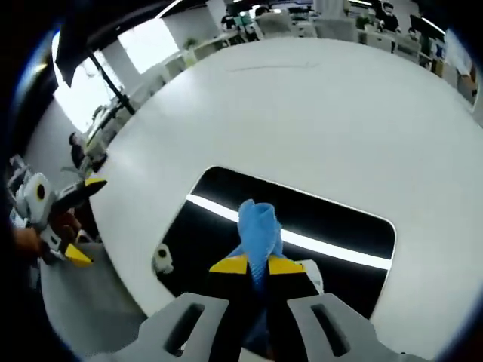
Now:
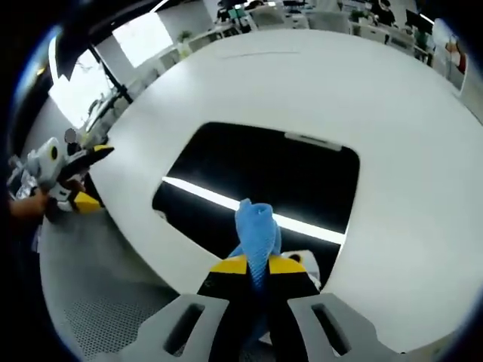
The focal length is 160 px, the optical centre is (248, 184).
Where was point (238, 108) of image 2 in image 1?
[255, 142]
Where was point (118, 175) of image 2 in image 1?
[115, 207]
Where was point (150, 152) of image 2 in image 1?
[149, 189]
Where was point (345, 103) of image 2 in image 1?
[380, 142]
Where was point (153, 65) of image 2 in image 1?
[159, 72]
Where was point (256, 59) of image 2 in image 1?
[271, 72]
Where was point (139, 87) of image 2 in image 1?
[144, 94]
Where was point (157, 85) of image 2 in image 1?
[161, 96]
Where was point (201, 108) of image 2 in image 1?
[208, 137]
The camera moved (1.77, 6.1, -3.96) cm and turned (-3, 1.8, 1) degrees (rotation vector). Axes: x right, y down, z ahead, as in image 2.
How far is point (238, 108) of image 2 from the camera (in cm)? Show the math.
In image 1: (255, 142)
Lens distortion: too large to triangulate
Estimated depth ~ 24.5 cm
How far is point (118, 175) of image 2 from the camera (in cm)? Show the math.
In image 1: (115, 207)
Lens distortion: too large to triangulate
Estimated depth ~ 27.3 cm
